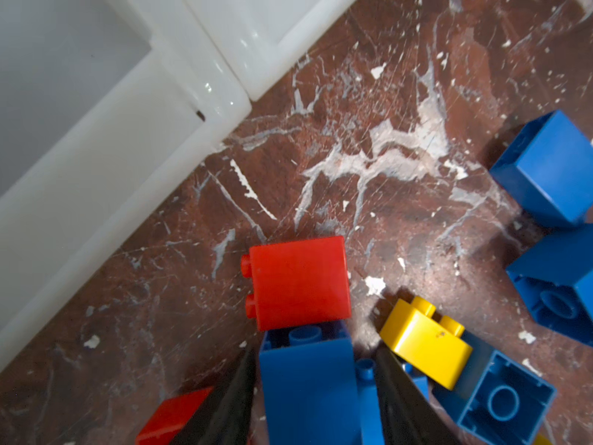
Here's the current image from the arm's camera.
**Estimate the distance that separates the surface at x=105, y=102 and the surface at x=413, y=226. Answer in a sentence.**
The estimated distance from the surface at x=413, y=226 to the surface at x=105, y=102 is 12.1 cm.

**Estimate the distance that separates the marbled brown tabletop at x=384, y=154 and the blue oblong plastic brick at x=308, y=388. Answer in a sentence.**
The estimated distance from the blue oblong plastic brick at x=308, y=388 to the marbled brown tabletop at x=384, y=154 is 9.6 cm.

**Estimate the distance that separates the surface at x=447, y=253 and the surface at x=344, y=219. Answer in a sentence.**
The estimated distance from the surface at x=344, y=219 to the surface at x=447, y=253 is 5.3 cm.

**Estimate the distance that separates the surface at x=47, y=431 and the surface at x=473, y=40. Answer in a sentence.**
The estimated distance from the surface at x=473, y=40 to the surface at x=47, y=431 is 25.6 cm.

